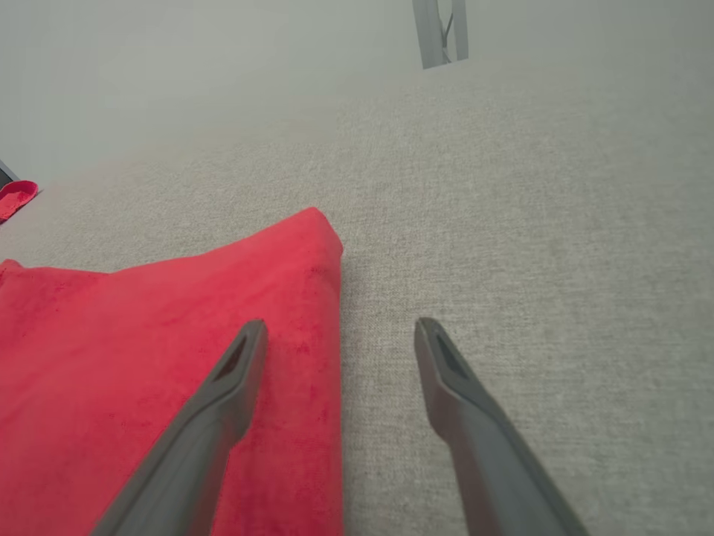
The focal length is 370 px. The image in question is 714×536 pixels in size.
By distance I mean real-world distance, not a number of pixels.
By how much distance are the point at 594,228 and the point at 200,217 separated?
212 millimetres

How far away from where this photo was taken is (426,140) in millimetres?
214

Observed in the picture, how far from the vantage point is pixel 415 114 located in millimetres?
244

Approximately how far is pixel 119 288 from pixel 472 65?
27.1cm

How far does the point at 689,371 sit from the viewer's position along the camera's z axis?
3.68 inches

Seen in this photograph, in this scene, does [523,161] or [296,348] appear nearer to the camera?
[296,348]

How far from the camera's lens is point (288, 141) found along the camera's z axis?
27.9cm

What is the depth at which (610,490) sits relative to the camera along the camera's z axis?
0.080 m

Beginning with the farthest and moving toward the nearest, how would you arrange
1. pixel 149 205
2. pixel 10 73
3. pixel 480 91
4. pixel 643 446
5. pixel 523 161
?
pixel 10 73 > pixel 149 205 > pixel 480 91 > pixel 523 161 > pixel 643 446

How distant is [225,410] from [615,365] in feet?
0.334

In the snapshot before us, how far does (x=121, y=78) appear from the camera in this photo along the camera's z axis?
66.0cm

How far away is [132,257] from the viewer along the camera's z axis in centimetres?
22.9

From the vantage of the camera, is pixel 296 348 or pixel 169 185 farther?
pixel 169 185

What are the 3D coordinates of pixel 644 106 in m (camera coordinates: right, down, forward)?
(0.136, -0.077, 0.183)

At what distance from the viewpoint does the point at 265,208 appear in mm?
216

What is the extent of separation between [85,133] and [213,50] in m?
0.354

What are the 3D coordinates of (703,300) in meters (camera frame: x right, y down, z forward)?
(0.099, 0.009, 0.107)

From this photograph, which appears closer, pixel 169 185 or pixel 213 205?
pixel 213 205

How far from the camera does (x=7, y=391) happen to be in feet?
0.409

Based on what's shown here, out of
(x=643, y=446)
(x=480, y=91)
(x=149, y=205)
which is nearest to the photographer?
(x=643, y=446)

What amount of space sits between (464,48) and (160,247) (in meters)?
0.548

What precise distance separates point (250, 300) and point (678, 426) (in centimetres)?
12.5

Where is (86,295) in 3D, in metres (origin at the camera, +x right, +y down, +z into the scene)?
(-0.124, 0.012, 0.160)
